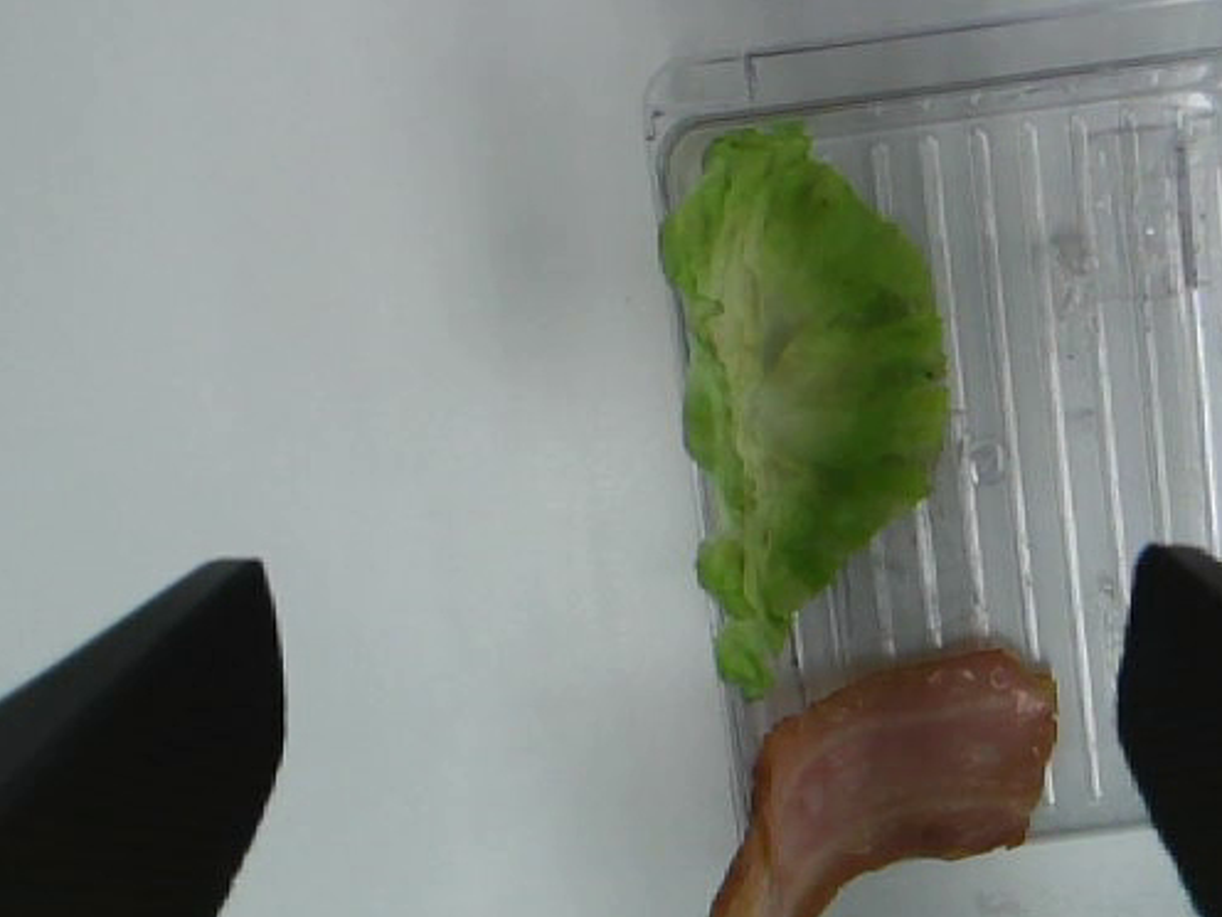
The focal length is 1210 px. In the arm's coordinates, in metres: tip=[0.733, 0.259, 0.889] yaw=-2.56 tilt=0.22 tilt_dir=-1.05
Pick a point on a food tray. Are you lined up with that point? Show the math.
Food tray: pixel (1134, 188)
Going straight down, the gripper lands at: (683, 431)
Error right in the image ≈ 0.104 m
Error up in the image ≈ 0.039 m
Image right, in the arm's axes = (cos(yaw), sin(yaw)) = (cos(-2.56), sin(-2.56)) = (-0.836, -0.549)
Image up, in the arm's axes = (-sin(yaw), cos(yaw)) = (0.549, -0.836)
Move = error right × image right + error up × image up = 0.104 × (-0.836, -0.549) + 0.039 × (0.549, -0.836) = (-0.066, -0.090) m
New position = tip + move = (0.733, 0.259) + (-0.066, -0.090) = (0.667, 0.169) m
Length of the move = √((-0.066)² + (-0.090)²) = 0.112 m
Lined up (within 0.02 m)? 0.112 ≥ 0.02, so no
